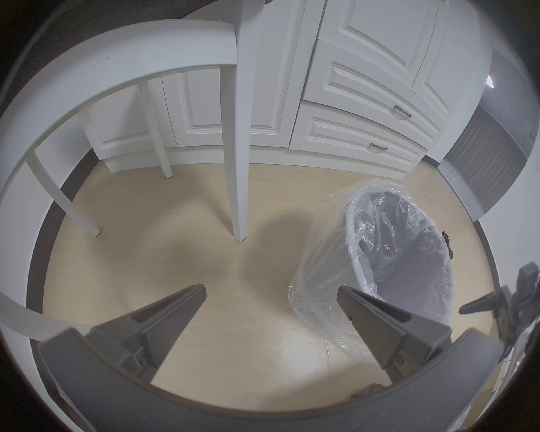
- lens-to-point at (263,90) distance (centimetres): 32.9
- distance camera to the point at (269,191) (centimetres): 48.8
- the point at (254,190) depth (centimetres): 48.1
